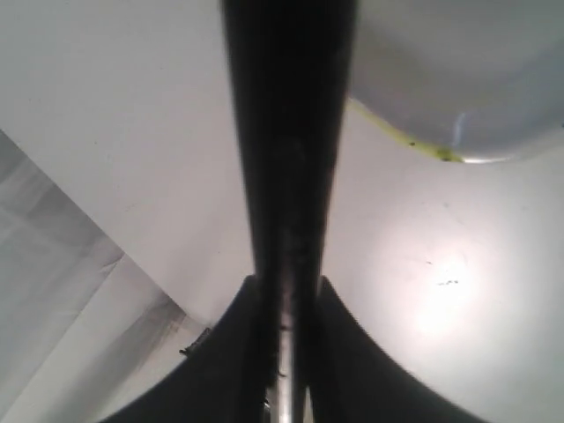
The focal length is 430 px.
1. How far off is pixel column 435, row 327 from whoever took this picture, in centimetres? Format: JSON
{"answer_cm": 26}
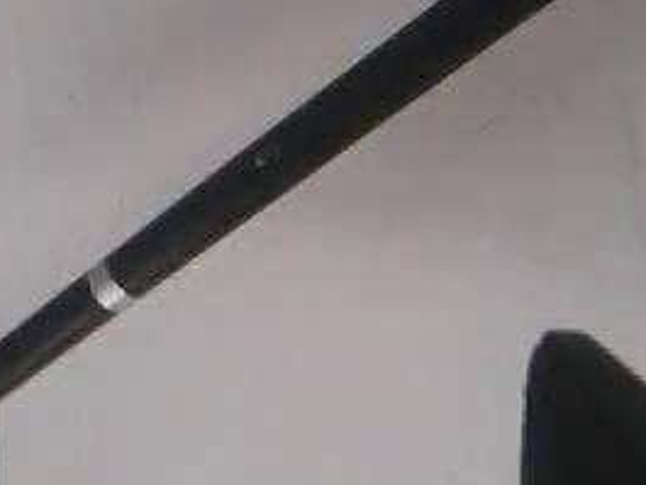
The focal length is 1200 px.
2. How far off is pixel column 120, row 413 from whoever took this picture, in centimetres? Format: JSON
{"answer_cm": 25}
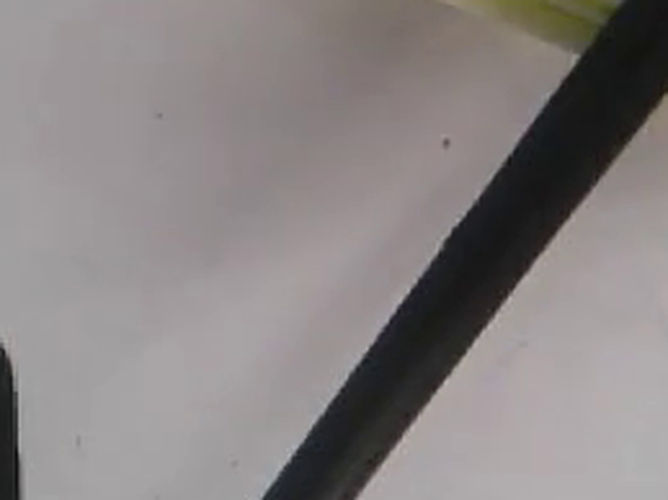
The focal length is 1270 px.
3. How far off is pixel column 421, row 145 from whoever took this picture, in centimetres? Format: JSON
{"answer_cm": 20}
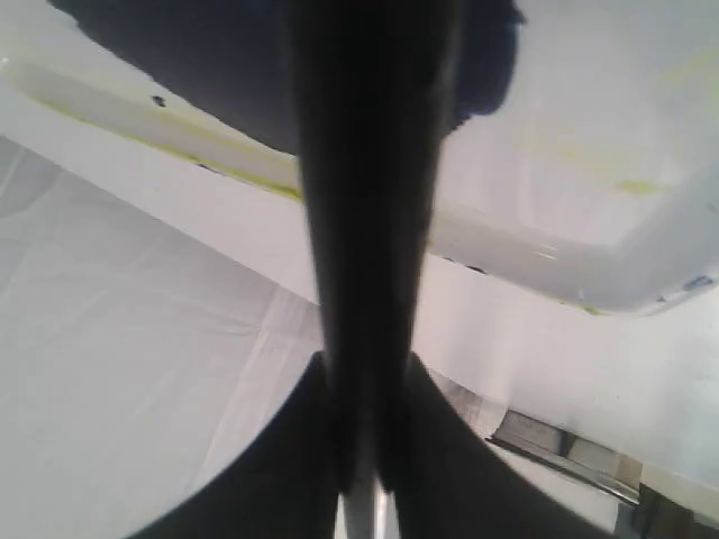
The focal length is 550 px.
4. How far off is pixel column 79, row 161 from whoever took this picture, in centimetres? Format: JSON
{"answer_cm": 41}
